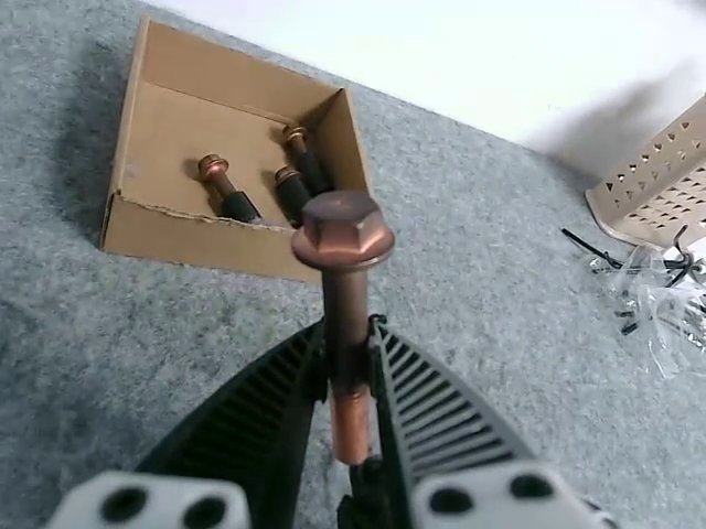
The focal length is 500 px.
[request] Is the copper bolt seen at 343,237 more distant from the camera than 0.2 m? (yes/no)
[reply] No
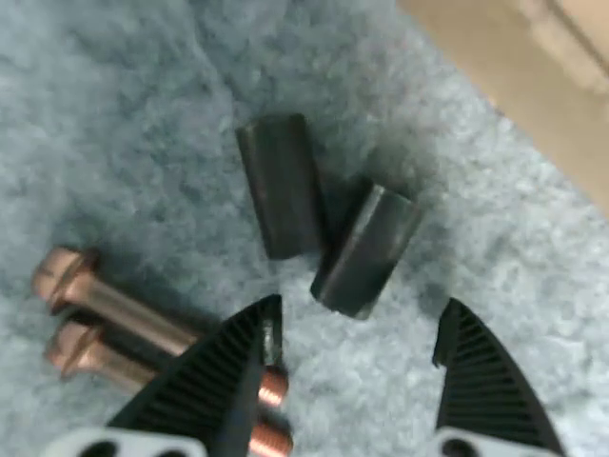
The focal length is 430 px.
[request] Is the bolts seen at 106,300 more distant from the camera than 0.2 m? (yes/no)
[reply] No
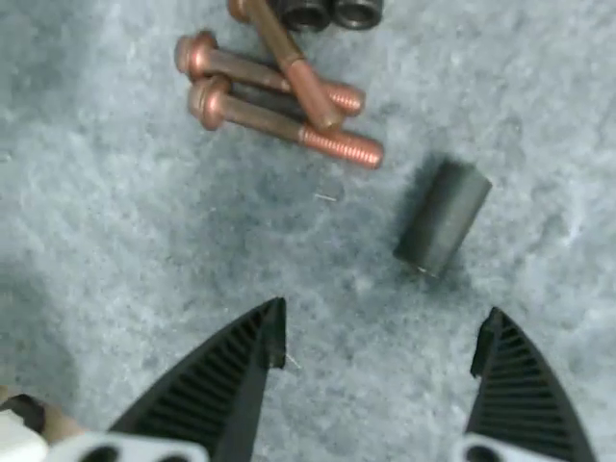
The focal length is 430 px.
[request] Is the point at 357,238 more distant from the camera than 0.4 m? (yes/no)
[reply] No
